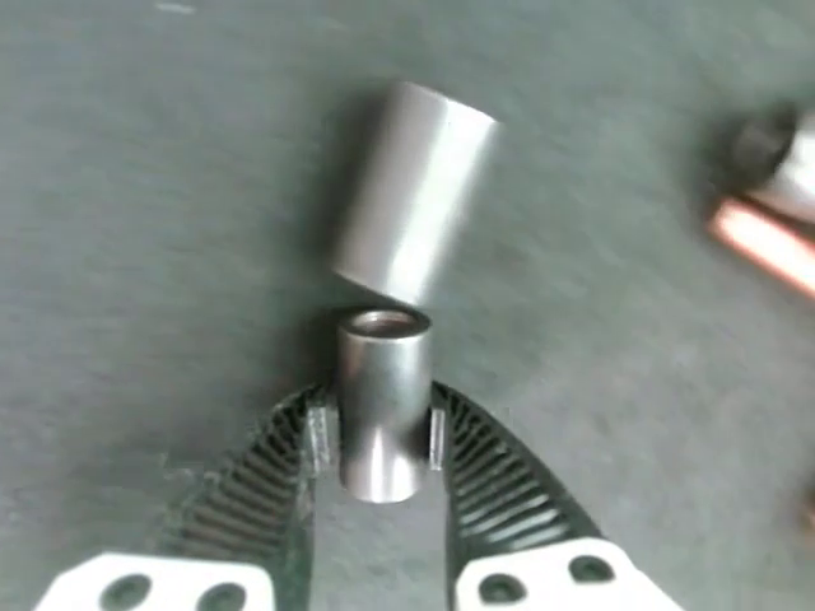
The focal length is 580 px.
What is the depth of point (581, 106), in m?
0.125
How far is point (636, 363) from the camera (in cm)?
14.6
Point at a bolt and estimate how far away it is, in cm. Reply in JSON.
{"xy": [765, 242], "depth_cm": 13.1}
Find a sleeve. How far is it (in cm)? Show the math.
Location: (383, 376)
Endpoints: (382, 309), (382, 502)
Apparent size = 502 − 309 = 193 px
Real size ≈ 4.0 cm
Distance from the camera = focal length × real size ÷ apparent size = 580 × 4.0 ÷ 193 = 12.0 cm
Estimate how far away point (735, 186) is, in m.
0.136
